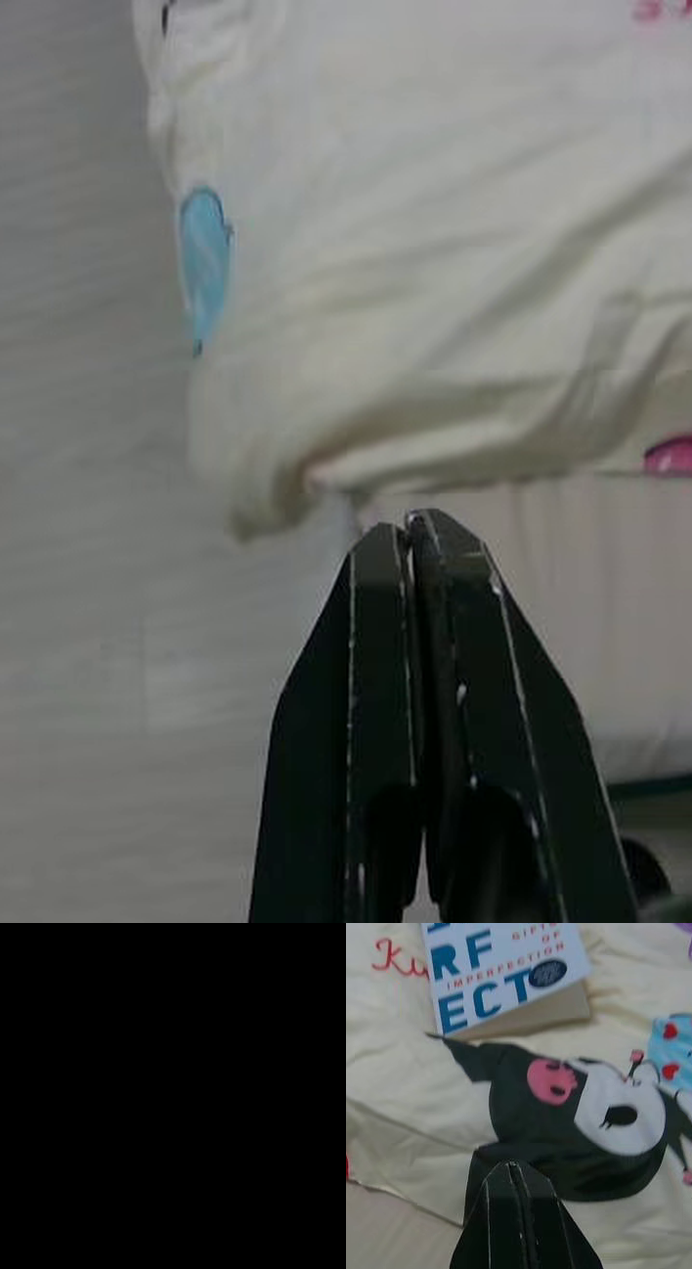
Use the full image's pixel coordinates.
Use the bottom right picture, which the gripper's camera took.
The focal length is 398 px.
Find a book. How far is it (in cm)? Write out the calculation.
Location: (493, 955)
Edges: (427, 968), (582, 947)
Size in pixels = sqrt((582 - 427)^2 + (968 - 947)^2) = 156 px
Real size ≈ 14.5 cm
Distance = focal length * real size / size in pixels = 398 * 14.5 / 156 = 37.0 cm
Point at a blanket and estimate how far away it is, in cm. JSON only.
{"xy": [362, 1079], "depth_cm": 30.0}
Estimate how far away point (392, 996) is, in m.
0.355
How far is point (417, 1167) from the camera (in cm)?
30.7
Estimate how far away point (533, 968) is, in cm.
34.4
